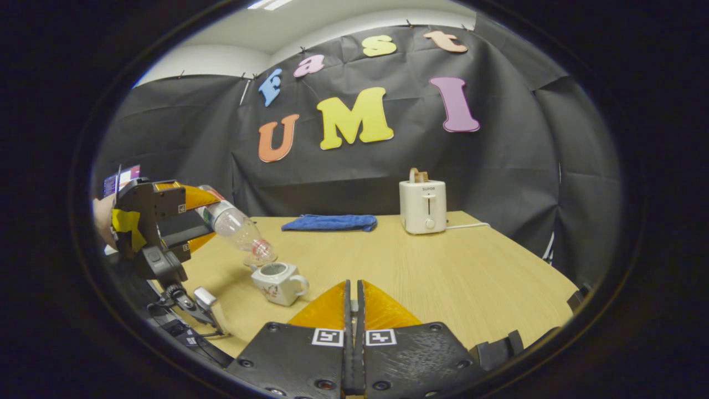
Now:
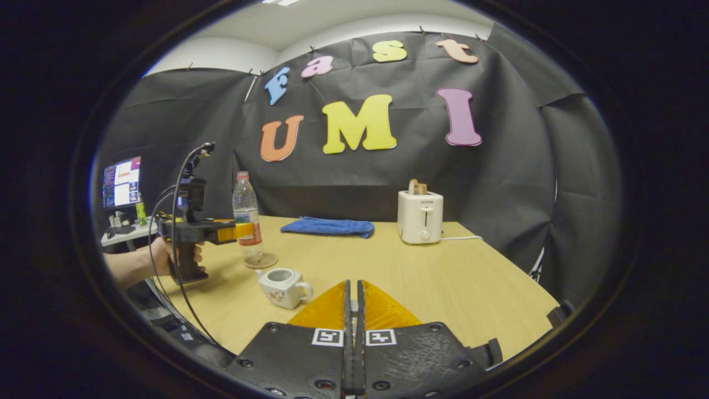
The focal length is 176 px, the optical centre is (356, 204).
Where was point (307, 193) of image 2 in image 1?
[307, 190]
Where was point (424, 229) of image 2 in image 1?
[428, 217]
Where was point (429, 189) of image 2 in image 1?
[430, 178]
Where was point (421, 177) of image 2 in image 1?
[421, 166]
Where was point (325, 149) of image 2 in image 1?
[323, 146]
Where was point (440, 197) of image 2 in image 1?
[441, 183]
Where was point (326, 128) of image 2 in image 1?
[322, 125]
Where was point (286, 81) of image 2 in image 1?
[279, 82]
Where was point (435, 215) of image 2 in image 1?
[438, 203]
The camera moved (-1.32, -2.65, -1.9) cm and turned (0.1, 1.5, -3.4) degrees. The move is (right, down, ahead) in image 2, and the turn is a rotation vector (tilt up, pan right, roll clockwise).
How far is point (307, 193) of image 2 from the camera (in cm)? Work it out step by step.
Match in image 1: (307, 190)
Lens distortion: small
Corrected for the turn = (307, 190) rotated by (-0.1, -1.5, 3.4) degrees = (303, 187)
Parallax in y = 187 - 193 = -6 px, too small to triangulate
Depth ≈ 83.6 cm
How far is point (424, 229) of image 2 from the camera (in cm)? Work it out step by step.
Match in image 1: (428, 217)
Lens distortion: small
Corrected for the turn = (428, 217) rotated by (-0.1, -1.5, 3.4) degrees = (422, 221)
Parallax in y = 221 - 229 = -8 px, too small to triangulate
Depth ≈ 47.4 cm
